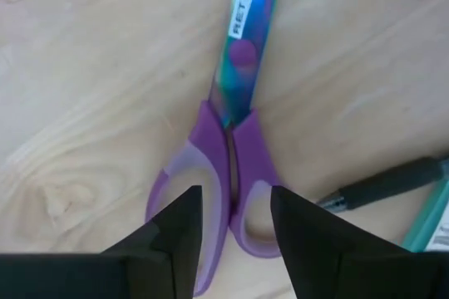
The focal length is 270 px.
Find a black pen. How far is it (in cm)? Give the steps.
Location: (424, 170)
Opposite edges: (394, 167), (402, 192)
Size in the image = √((402 - 394)² + (192 - 167)²) = 26 px
True size ≈ 1.1 cm
Distance = focal length × true size / size in the image = 270 × 1.1 / 26 = 11.4 cm
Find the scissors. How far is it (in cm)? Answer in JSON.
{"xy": [226, 115], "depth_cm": 10.6}
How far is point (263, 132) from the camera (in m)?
0.12
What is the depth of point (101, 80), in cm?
11.0
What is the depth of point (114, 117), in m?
0.12
